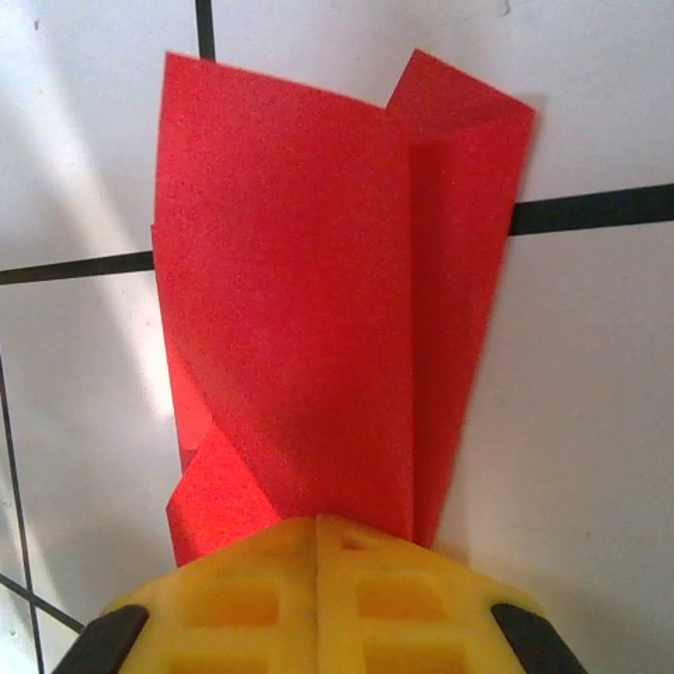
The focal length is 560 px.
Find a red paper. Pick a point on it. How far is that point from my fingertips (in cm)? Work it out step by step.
Where the fingertips would meet: pixel (315, 547), depth ≈ 9.3 cm
Red paper: pixel (329, 228), depth ≈ 8.2 cm
Forward = object depth - fingertip depth = 8.2 - 9.3 = -1.1 cm
Right of the fingertips ≈ 0.2 cm
Down from the fingertips ≈ -5.1 cm
Straight-line distance = √(forward² + right² + down²) = √((-1.1)² + 0.2² + (-5.1)²) = 5.2 cm
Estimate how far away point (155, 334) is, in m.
0.12
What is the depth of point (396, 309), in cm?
7.8
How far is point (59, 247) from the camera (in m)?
0.14
